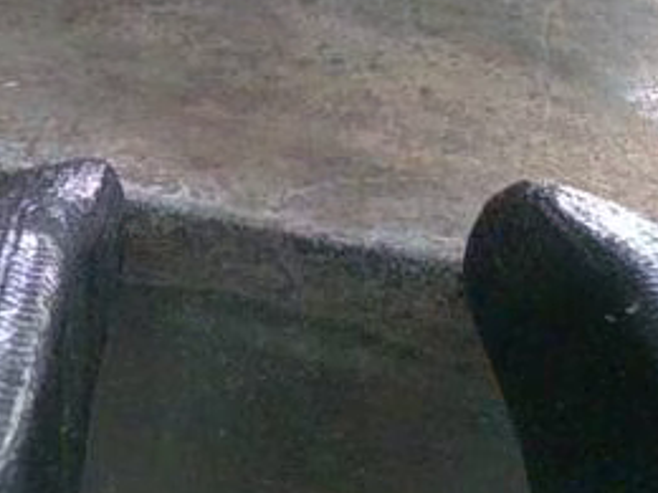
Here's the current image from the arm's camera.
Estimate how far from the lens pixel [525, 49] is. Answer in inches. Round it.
6 inches or so.
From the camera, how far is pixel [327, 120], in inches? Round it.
5 inches.
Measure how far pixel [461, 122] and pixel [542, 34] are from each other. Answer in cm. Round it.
That's roughly 3 centimetres.
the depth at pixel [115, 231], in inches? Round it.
Approximately 4 inches.
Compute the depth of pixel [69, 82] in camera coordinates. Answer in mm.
126 millimetres from the camera.
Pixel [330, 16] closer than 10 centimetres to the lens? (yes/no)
no
